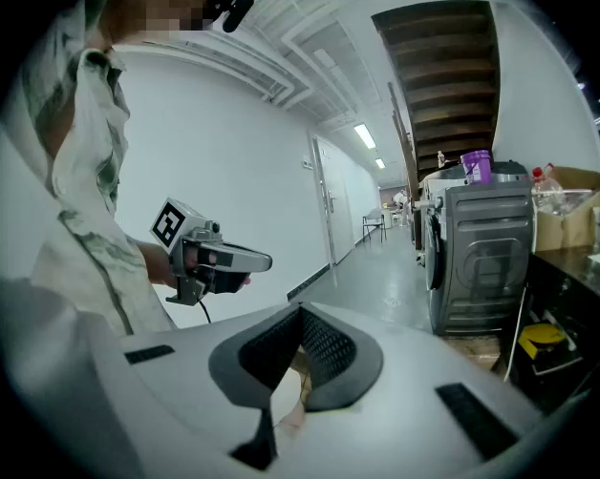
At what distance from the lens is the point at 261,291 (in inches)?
50.79

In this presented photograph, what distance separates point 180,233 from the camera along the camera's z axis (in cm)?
17.1

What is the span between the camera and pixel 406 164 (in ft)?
6.520

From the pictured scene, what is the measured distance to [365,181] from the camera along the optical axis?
4.174m

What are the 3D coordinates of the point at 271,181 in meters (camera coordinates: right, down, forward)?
(-0.301, -0.613, 1.450)

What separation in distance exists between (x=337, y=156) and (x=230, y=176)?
2381 mm

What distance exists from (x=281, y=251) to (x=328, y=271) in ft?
3.146

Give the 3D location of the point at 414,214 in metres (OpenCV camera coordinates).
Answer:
(1.998, -0.427, 2.112)

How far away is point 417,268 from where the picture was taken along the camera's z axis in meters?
1.550

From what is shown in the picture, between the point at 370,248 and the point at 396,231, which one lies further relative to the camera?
the point at 396,231

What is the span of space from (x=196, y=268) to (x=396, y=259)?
8.180 feet

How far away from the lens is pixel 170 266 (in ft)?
0.554

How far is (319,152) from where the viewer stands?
2095 millimetres

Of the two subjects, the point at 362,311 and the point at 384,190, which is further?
the point at 384,190

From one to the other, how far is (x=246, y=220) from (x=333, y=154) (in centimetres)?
233.0

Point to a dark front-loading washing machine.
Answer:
[481,253]

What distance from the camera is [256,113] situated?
1288mm

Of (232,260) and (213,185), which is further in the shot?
(213,185)
